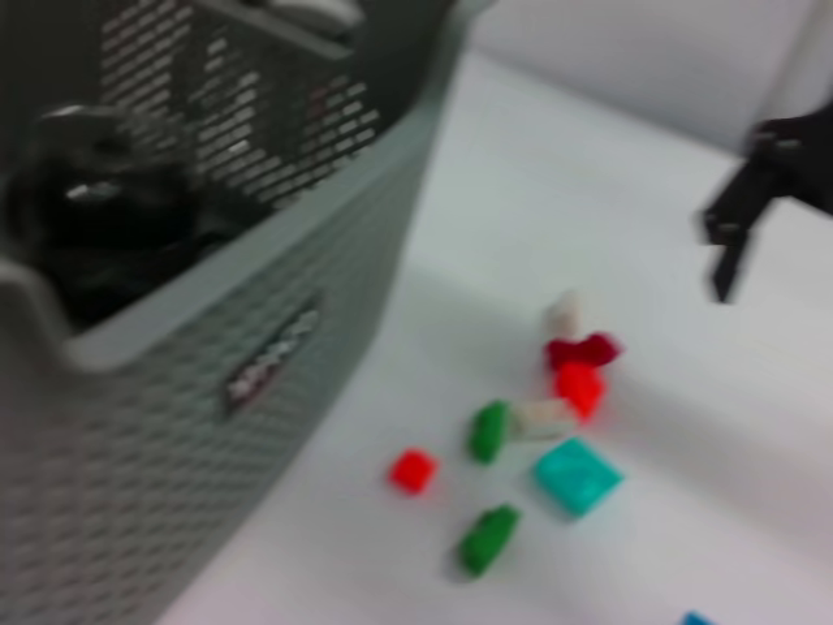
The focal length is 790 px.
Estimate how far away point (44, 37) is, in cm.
43.6
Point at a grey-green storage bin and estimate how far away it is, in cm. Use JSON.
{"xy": [151, 422], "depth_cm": 20.6}
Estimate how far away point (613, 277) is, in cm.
57.2
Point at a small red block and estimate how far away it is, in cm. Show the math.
Location: (411, 472)
Edges: (401, 488), (425, 453)
Size in pixels = sqrt((425 - 401)**2 + (488 - 453)**2) = 42 px
True size ~ 2.1 cm
Distance from the camera = focal length * true size / size in pixels = 790 * 2.1 / 42 = 39.5 cm
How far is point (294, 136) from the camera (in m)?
0.425
